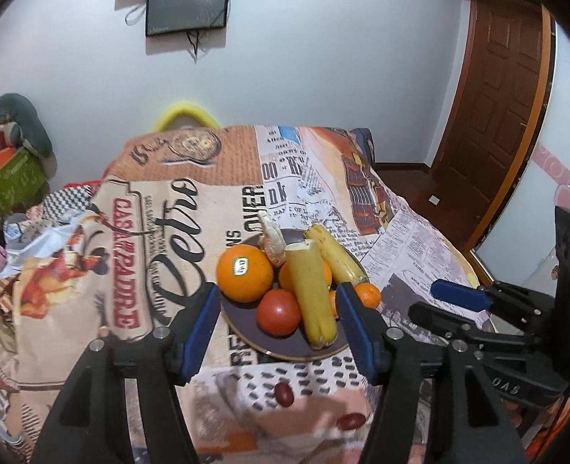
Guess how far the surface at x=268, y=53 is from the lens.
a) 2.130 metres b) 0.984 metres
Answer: b
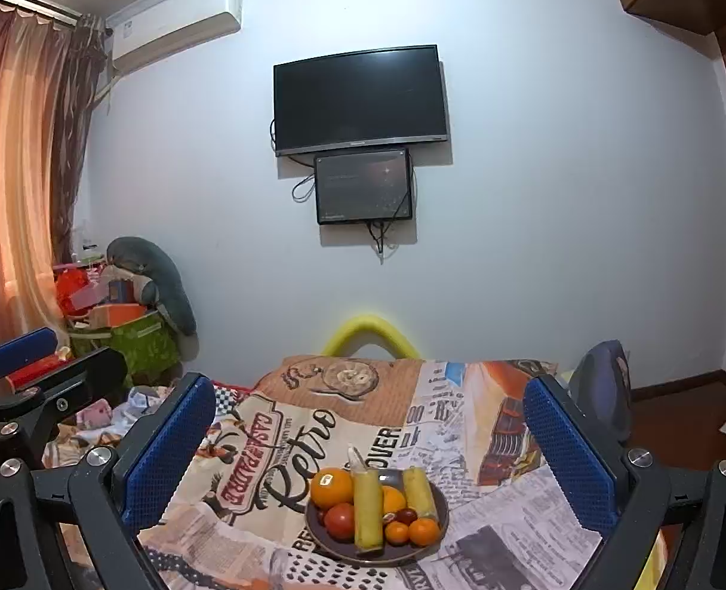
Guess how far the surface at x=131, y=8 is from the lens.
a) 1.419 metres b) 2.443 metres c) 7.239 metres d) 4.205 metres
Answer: a
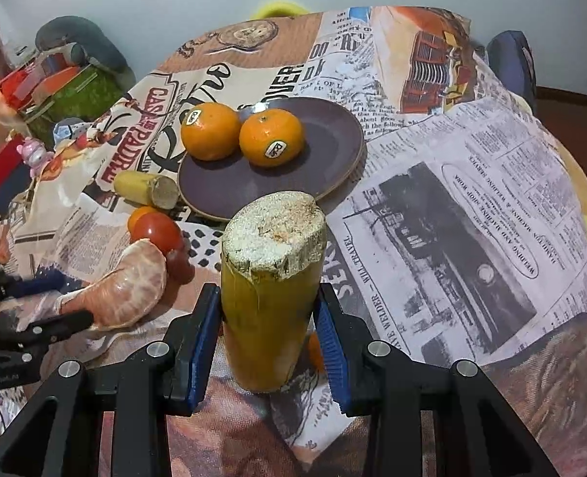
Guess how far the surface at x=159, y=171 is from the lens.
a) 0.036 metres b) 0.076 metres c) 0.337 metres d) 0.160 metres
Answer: c
